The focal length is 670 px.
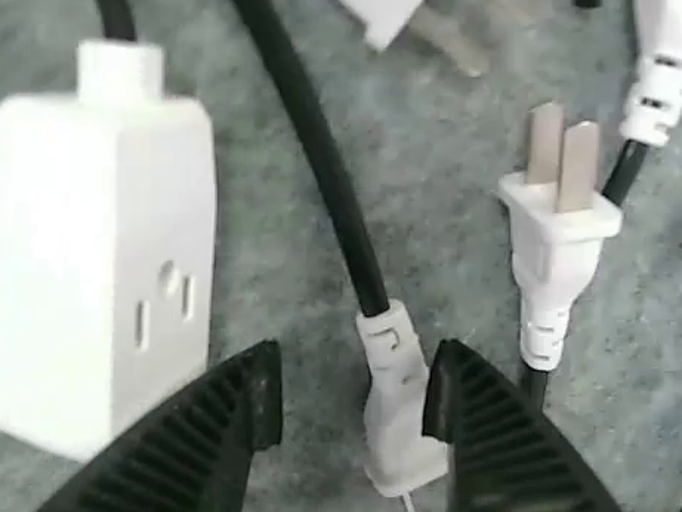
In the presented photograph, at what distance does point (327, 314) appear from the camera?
158mm

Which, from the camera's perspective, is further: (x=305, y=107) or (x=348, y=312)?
(x=348, y=312)

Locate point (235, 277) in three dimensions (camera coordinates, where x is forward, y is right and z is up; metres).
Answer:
(0.144, -0.023, -0.005)

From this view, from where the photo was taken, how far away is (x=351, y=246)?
0.478ft

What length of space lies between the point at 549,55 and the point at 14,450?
0.470ft

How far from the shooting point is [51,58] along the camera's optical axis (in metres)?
0.115

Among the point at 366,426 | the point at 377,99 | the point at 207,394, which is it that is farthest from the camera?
the point at 366,426

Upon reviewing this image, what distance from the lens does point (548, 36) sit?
14.8 cm

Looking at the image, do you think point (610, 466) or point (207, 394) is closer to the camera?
point (207, 394)

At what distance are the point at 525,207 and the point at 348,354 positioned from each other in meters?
0.054

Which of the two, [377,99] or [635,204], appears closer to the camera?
[377,99]

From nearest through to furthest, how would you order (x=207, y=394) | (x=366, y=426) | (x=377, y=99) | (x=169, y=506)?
(x=169, y=506)
(x=207, y=394)
(x=377, y=99)
(x=366, y=426)

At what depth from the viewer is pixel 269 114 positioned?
5.26 inches

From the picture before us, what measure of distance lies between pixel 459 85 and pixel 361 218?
1.40 inches

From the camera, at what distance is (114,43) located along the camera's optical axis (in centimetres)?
10.4

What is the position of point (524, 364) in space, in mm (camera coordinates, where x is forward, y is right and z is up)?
(182, 48, -29)

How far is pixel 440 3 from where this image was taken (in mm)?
135

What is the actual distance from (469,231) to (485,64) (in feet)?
0.129

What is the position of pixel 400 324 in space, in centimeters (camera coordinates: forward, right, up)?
(15.6, 1.4, -1.6)

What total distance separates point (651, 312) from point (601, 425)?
0.119 ft

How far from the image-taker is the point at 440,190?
15.4cm

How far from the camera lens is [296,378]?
0.161 m

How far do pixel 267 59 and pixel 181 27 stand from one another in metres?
0.017
